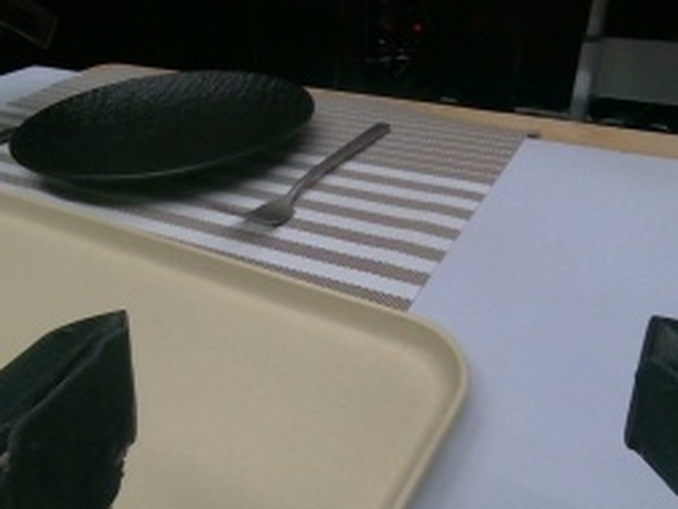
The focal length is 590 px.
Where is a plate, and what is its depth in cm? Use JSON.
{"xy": [162, 125], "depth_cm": 43.5}
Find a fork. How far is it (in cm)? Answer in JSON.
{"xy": [270, 214], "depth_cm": 33.1}
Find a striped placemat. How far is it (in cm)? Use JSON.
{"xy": [383, 214], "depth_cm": 32.7}
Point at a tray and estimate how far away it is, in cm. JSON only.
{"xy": [299, 386], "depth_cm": 22.0}
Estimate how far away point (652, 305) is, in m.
0.250
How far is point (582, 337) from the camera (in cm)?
23.6
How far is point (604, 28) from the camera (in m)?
1.474
